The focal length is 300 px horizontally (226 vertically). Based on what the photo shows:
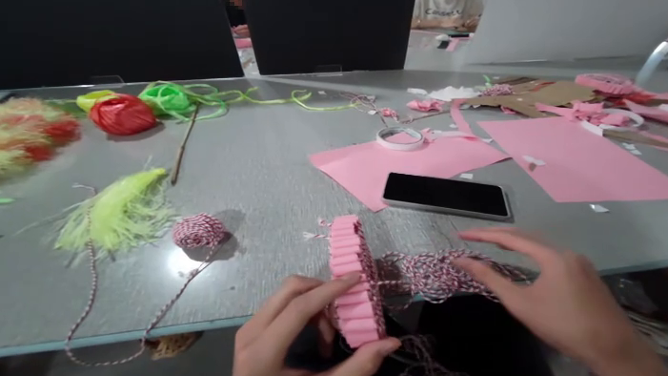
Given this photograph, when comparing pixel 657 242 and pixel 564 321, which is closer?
pixel 564 321

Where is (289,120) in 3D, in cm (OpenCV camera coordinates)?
(-10.0, -20.3, 66.3)

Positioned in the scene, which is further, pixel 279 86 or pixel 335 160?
pixel 279 86

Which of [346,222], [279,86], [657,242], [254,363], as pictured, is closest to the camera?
[254,363]

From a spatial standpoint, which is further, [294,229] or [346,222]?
[294,229]

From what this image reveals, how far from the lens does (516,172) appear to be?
0.481 m

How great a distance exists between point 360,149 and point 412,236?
24.3cm

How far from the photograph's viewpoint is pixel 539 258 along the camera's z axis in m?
0.232

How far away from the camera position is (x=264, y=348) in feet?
0.651

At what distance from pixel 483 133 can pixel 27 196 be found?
81.3cm

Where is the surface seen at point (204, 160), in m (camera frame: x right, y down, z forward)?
(-0.229, -0.067, 0.540)

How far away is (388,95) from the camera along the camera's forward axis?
30.59 inches

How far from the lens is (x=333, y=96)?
767 mm

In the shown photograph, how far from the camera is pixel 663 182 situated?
1.522ft

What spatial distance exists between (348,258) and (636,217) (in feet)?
1.417

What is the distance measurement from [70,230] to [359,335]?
16.16 inches

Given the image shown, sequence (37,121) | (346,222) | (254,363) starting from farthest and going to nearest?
(37,121)
(346,222)
(254,363)

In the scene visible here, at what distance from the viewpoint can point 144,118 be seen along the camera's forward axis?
62.1 centimetres

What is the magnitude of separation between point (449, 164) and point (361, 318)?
37.6 centimetres

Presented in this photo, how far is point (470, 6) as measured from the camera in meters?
1.754

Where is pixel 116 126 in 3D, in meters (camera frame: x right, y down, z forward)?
(-0.431, -0.162, 0.598)

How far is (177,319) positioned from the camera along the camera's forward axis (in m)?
0.312

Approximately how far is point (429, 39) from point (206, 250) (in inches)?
64.69
